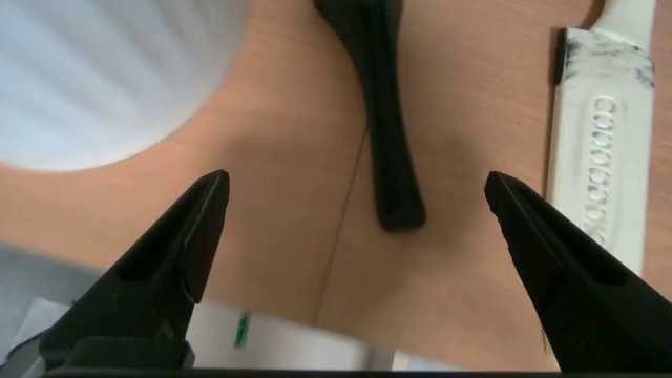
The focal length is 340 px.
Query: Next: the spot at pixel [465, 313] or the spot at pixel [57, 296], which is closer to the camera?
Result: The spot at pixel [465, 313]
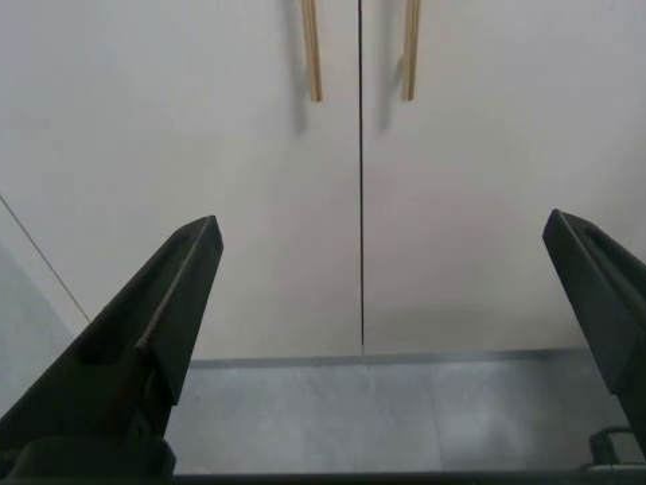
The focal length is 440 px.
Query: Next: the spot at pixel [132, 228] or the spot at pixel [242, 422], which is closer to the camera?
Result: The spot at pixel [132, 228]
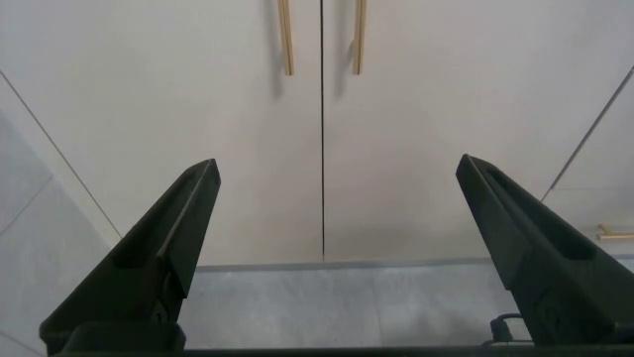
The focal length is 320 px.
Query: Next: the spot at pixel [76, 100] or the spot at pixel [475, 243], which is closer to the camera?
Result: The spot at pixel [76, 100]
